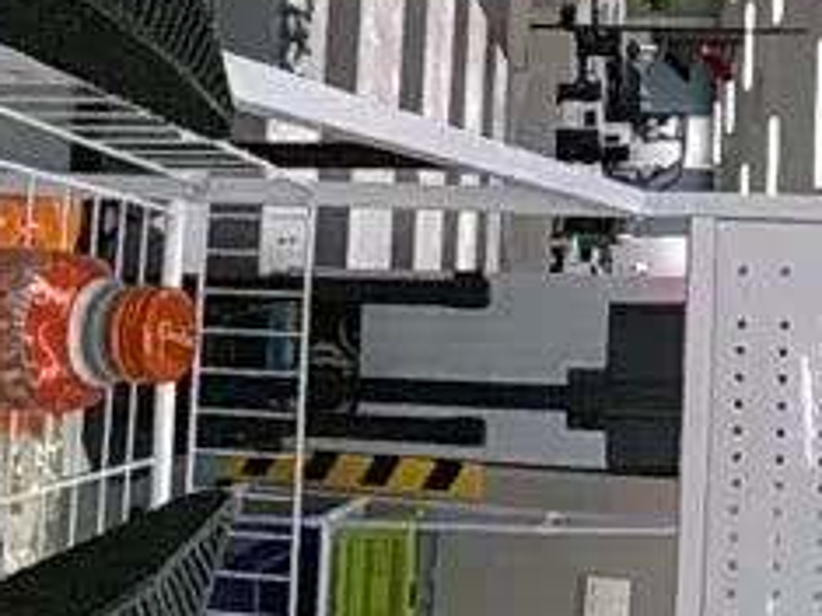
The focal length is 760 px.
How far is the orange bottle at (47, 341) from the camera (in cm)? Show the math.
True span ≈ 5.9 cm
Endpoints: (47, 253), (47, 414)
Span in the image = 414 − 253 = 161 px
Depth = focal length × true span ÷ span in the image = 760 × 5.9 ÷ 161 = 27.9 cm
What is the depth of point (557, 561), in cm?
209.0
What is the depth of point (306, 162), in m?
1.717
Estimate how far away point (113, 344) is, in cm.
27.4
